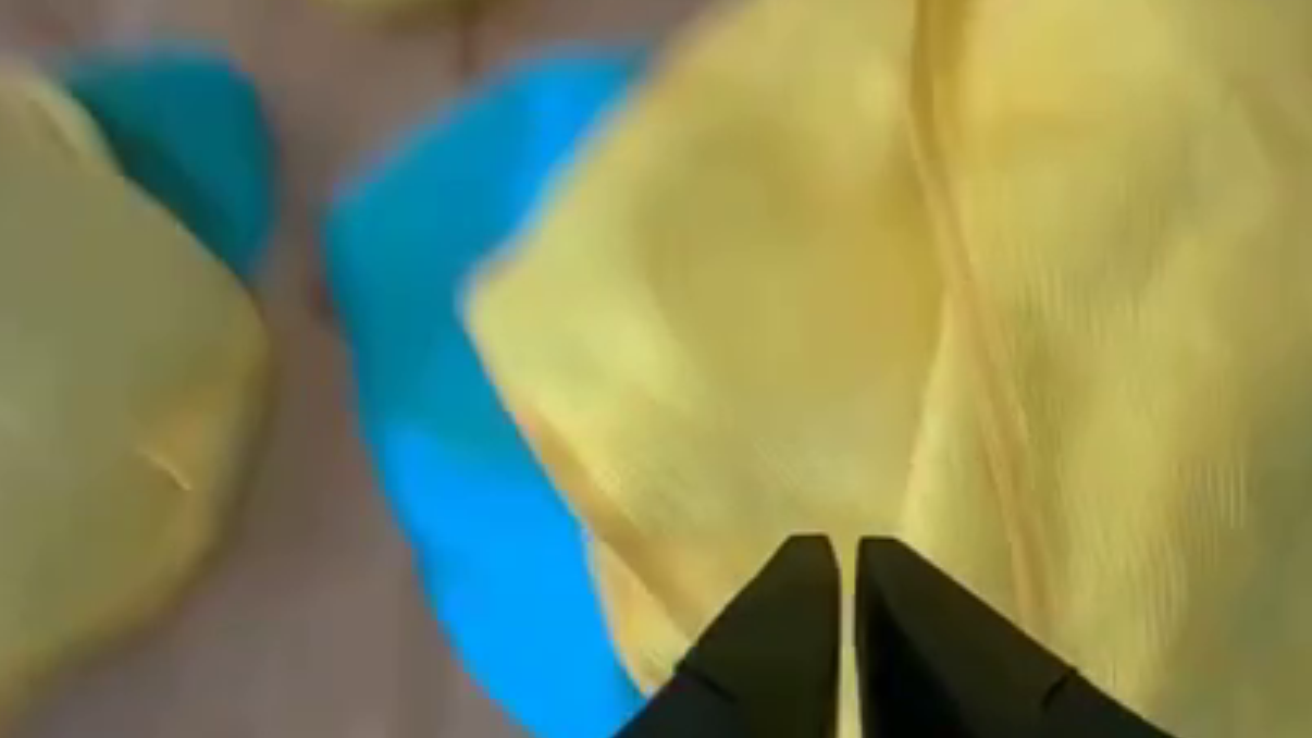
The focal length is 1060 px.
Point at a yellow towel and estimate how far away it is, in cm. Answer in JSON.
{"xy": [935, 288], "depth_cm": 19.0}
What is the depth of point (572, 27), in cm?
28.2
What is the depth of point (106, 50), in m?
0.268
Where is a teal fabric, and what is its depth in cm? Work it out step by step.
Pixel: (168, 99)
Opposite edges: (113, 52), (272, 212)
Size in pixels = √((272 − 113)² + (212 − 52)²) = 226 px
Real size ≈ 5.7 cm
Distance from the camera = focal length × real size / size in pixels = 1060 × 5.7 / 226 = 26.7 cm
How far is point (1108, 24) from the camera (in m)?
0.184
